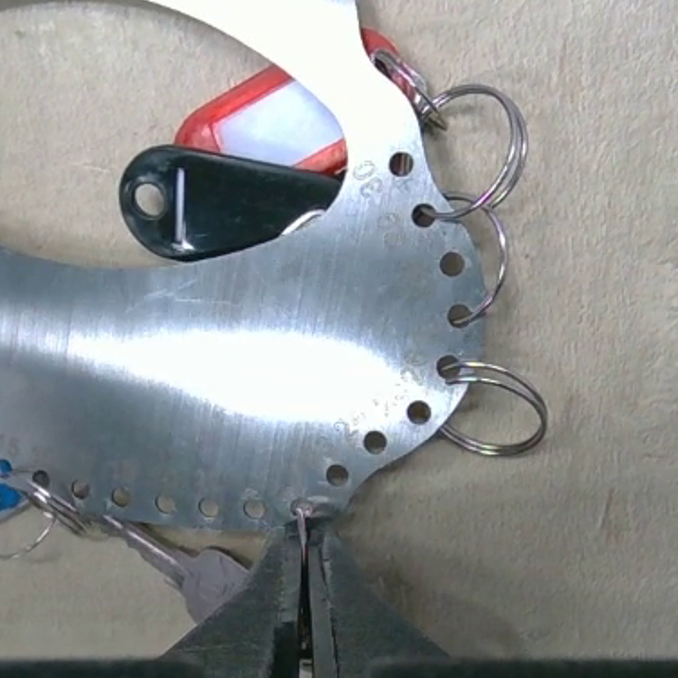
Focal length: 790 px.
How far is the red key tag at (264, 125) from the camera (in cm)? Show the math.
Physical span ≈ 1.7 cm
Edges: (258, 159), (276, 67)
Span in the image = √((276 - 258)² + (159 - 67)²) = 94 px
Distance = focal length · physical span / span in the image = 790 · 1.7 / 94 = 14.3 cm
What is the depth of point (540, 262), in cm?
14.2
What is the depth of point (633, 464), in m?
0.144
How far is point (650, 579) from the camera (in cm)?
14.7
